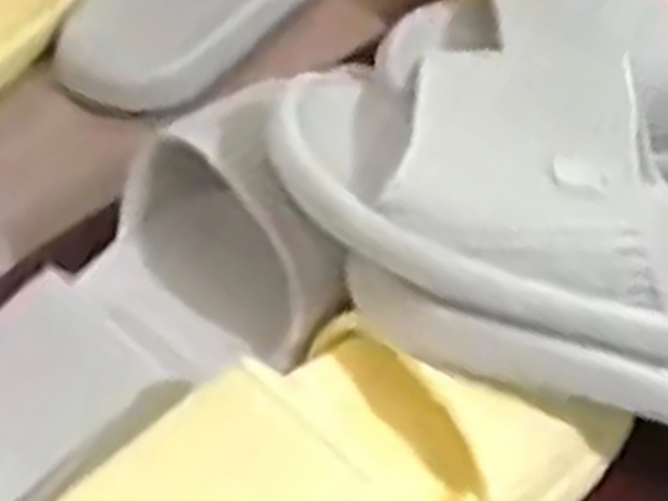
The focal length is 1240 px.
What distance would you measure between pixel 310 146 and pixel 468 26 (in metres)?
0.160

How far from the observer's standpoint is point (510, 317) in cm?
46.0

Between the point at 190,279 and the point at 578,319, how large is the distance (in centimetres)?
17.6

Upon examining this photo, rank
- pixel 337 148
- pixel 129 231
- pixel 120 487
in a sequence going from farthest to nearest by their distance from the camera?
pixel 129 231
pixel 337 148
pixel 120 487

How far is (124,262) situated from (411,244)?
14.1 centimetres

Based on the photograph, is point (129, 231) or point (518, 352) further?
point (129, 231)

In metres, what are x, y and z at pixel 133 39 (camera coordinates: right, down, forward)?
(-0.105, -0.111, 0.665)

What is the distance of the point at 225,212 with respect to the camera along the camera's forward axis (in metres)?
0.545

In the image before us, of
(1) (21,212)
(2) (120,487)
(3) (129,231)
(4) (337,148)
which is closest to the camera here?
(2) (120,487)

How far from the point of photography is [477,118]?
47.7 centimetres

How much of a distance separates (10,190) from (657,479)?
347 millimetres

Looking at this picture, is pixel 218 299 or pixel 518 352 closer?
pixel 518 352

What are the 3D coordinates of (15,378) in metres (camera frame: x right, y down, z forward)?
(-0.129, 0.052, 0.518)

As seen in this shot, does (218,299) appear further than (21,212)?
No

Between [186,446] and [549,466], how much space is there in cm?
14.3

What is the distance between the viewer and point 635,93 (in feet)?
1.556

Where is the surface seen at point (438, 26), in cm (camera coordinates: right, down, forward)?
(5.1, -10.8, 60.0)

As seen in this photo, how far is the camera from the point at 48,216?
2.100 feet

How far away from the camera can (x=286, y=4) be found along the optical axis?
704 millimetres

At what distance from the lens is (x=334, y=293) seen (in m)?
0.503

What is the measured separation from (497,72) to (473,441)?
0.488 feet

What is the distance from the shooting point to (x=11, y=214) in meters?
0.637

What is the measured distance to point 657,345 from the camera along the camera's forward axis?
45.8 cm
